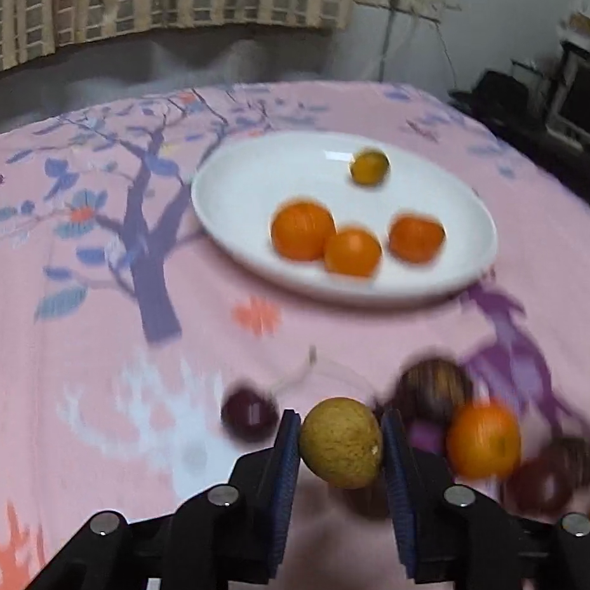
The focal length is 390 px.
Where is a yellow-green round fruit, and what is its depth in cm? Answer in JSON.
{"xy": [340, 442], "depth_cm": 10.1}
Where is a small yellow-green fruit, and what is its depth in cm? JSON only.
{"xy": [369, 166], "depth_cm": 34.7}
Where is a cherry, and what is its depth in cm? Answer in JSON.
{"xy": [250, 414], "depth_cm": 17.1}
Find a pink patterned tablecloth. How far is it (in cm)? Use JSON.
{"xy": [28, 354], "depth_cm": 18.2}
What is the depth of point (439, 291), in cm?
23.9
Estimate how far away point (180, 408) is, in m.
0.187
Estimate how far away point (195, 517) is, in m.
0.067
